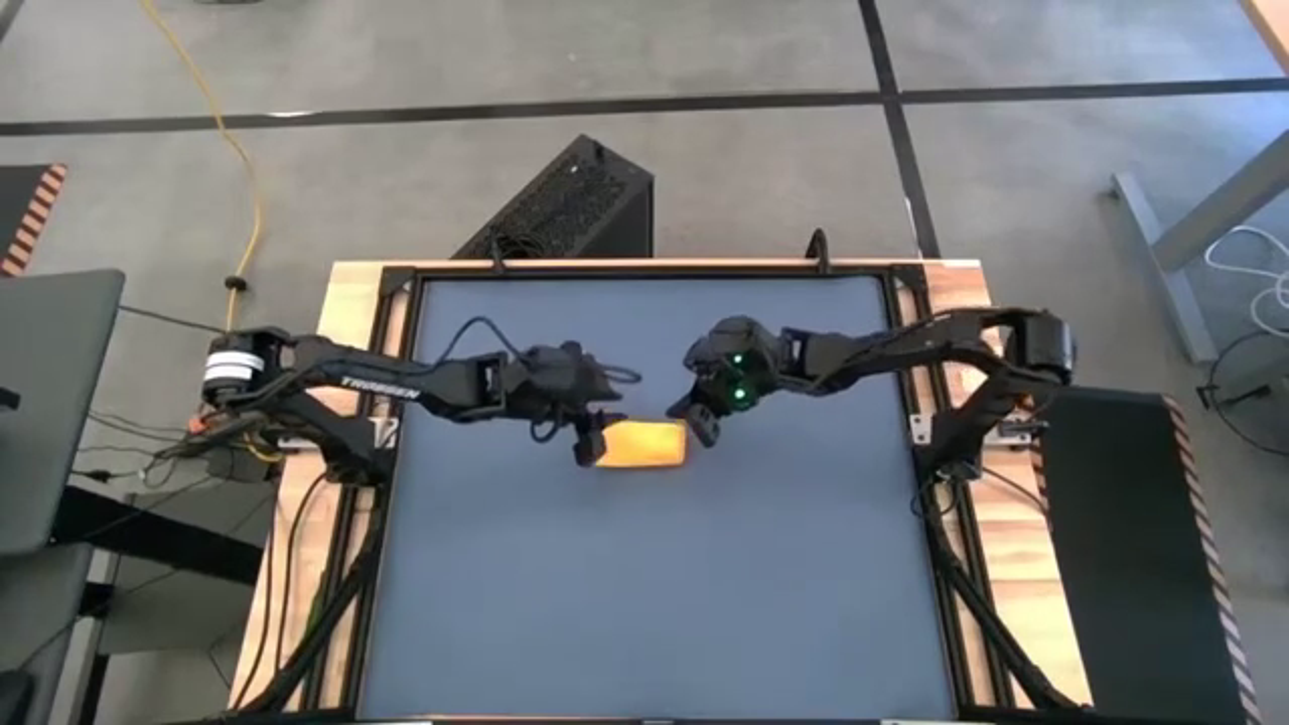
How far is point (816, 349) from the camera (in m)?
0.823
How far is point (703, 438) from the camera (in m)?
0.866
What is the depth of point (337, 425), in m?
0.868
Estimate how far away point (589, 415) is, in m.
0.896
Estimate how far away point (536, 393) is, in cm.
79.9
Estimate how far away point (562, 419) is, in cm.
89.6
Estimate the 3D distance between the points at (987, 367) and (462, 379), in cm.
60.8
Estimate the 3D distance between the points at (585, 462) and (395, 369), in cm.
27.7
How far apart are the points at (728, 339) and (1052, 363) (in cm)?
35.7
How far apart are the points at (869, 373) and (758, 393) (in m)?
0.155
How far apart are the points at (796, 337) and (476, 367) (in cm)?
42.1
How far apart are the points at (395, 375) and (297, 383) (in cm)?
10.2
